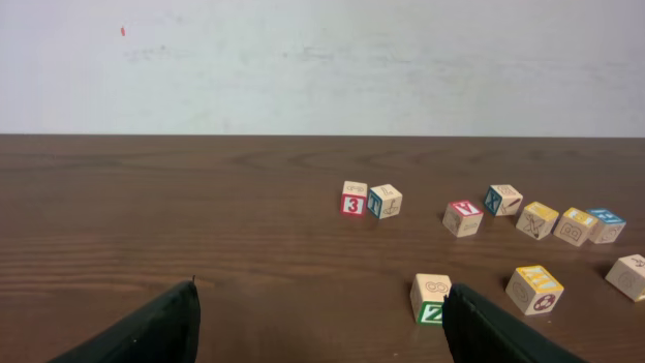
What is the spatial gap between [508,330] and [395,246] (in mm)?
309

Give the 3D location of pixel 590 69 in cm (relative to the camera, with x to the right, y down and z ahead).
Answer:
(50.3, -20.9, 62.2)

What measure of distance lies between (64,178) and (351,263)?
0.39 meters

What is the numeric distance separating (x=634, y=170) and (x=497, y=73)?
289mm

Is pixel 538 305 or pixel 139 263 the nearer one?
pixel 538 305

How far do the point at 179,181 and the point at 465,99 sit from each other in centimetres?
51.0

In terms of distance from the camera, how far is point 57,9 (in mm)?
465

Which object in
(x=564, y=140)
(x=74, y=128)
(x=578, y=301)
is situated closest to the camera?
(x=578, y=301)

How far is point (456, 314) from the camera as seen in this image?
0.09 meters

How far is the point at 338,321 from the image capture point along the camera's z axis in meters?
0.28

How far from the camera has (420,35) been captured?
0.55 metres

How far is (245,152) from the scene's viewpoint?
53.9cm

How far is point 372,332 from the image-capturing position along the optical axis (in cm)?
27.7

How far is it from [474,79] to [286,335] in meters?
0.55

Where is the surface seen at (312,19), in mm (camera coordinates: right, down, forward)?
(-15, -250, 515)

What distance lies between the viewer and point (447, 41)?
56.1 cm

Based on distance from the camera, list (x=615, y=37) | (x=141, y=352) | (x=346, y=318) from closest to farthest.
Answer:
(x=141, y=352) → (x=346, y=318) → (x=615, y=37)

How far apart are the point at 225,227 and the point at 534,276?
0.31 m

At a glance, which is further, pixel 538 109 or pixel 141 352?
pixel 538 109

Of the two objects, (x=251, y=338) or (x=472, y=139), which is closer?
(x=251, y=338)

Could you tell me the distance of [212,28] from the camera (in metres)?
0.50

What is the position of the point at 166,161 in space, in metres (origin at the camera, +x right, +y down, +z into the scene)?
(-0.230, -0.029, 0.496)

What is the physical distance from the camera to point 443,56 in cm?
57.3
